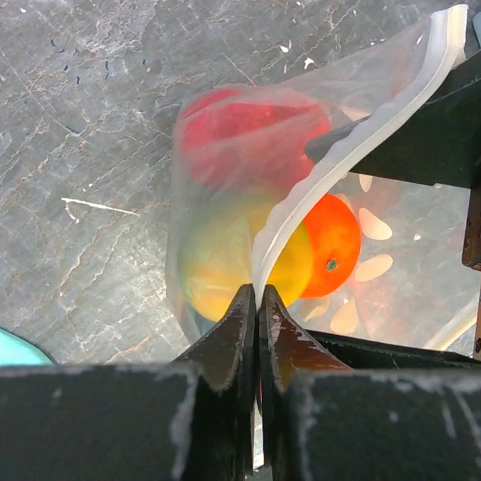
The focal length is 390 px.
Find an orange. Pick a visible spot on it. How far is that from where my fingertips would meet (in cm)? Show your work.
Where the fingertips would meet: at (257, 290), depth ≈ 14.9 cm
Orange: at (332, 225), depth ≈ 26.0 cm
Forward = object depth - fingertip depth = 26.0 - 14.9 = 11.1 cm
Right of the fingertips ≈ 4.8 cm
Down from the fingertips ≈ -2.8 cm
Distance = √(forward² + right² + down²) = √(11.1² + 4.8² + (-2.8)²) = 12.4 cm
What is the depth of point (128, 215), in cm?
35.6
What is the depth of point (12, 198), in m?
0.34
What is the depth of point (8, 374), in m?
0.03
